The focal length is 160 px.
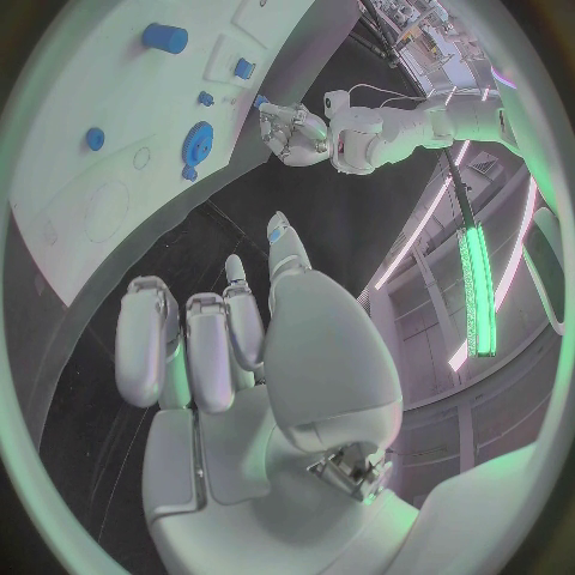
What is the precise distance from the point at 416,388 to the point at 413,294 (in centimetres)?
124.4

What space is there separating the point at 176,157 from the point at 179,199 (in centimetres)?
9.1

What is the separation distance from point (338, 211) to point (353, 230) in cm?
17.1

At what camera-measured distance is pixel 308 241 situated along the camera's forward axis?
1.120m

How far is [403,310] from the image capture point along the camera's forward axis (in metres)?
2.285

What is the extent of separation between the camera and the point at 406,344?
2.255 meters

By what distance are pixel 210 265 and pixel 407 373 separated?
10.054 feet

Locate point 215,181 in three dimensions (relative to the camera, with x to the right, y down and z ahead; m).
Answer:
(-0.174, -0.223, 0.369)

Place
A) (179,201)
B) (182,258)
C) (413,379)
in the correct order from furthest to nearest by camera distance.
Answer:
(413,379), (182,258), (179,201)

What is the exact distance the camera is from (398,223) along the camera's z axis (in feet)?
3.461

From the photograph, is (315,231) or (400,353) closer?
(315,231)

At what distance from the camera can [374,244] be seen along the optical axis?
1132 mm

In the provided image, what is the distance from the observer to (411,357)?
210.7 cm

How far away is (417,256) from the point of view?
1.984 meters

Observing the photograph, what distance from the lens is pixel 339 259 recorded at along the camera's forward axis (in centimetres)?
118.1

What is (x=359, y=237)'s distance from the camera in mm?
1107

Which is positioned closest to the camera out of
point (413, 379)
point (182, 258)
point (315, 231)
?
point (182, 258)

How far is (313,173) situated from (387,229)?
2.243 feet

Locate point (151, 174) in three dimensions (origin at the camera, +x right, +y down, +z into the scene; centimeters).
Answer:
(-17.3, -12.1, 15.3)

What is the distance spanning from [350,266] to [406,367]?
2194 mm

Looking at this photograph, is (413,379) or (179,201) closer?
(179,201)

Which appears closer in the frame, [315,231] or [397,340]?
[315,231]

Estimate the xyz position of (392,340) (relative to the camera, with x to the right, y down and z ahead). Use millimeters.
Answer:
(1680, 649, 2062)
